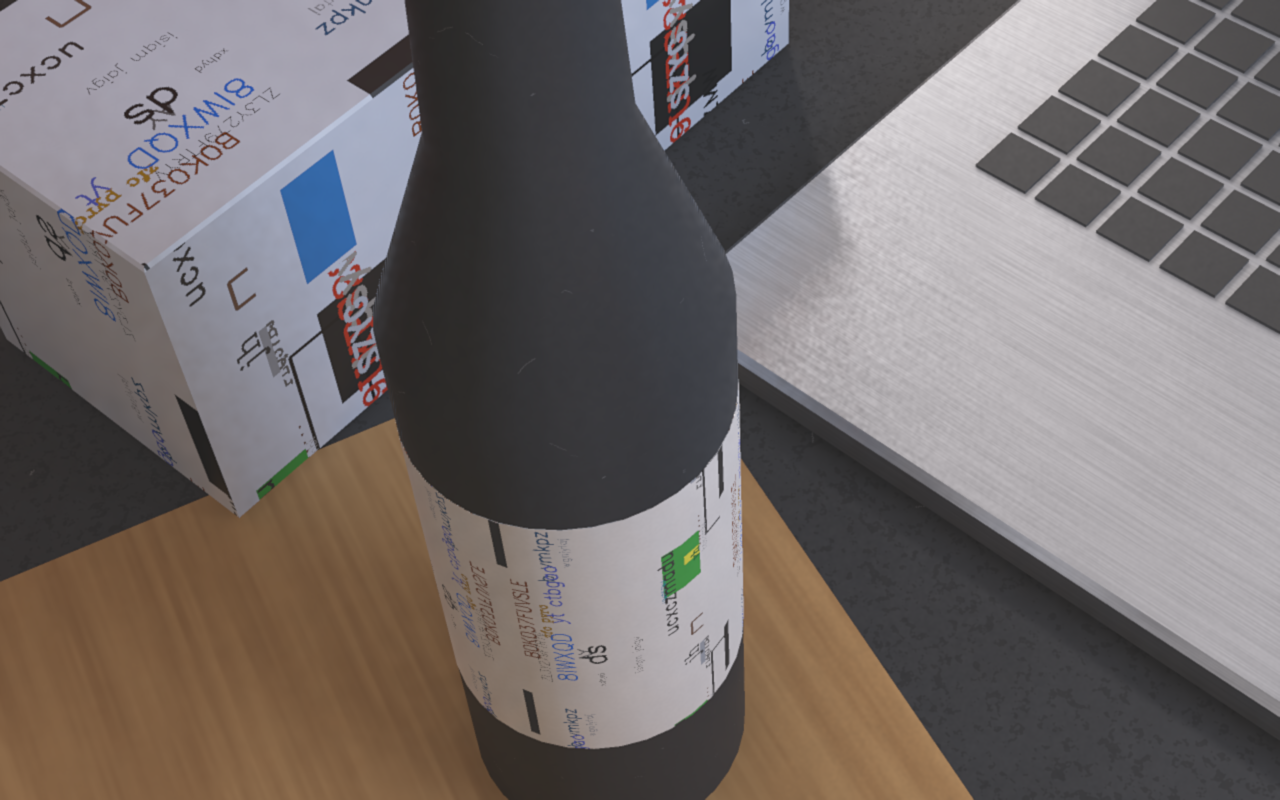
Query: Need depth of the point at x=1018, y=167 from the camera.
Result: about 0.496 m
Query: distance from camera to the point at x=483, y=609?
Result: about 0.336 m
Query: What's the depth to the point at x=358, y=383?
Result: about 0.465 m
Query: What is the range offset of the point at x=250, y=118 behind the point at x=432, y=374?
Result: about 0.121 m
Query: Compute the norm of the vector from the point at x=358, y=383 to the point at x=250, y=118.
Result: about 0.080 m
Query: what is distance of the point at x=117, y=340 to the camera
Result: about 0.428 m
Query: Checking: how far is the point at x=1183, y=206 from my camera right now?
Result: about 0.484 m
